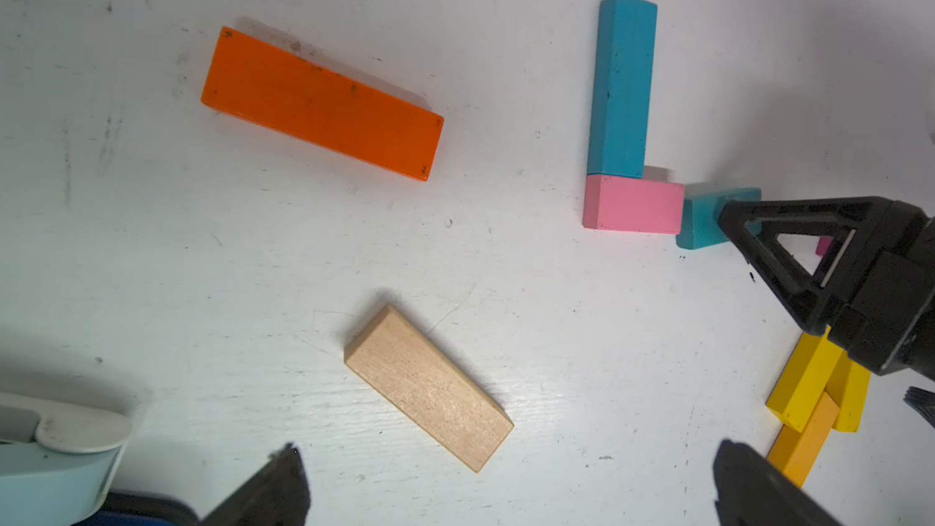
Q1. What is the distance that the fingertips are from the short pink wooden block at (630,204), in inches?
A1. The fingertips are 6.5 inches from the short pink wooden block at (630,204).

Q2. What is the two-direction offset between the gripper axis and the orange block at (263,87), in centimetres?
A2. In gripper coordinates, pointing the fingers straight at the orange block at (263,87) calls for a shift of 10.0 centimetres left and 6.0 centimetres up.

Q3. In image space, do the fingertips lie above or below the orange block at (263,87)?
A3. In the image, the fingertips are below the orange block at (263,87).

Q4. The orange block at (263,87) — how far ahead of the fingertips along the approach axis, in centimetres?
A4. About 10.8 centimetres along the axis.

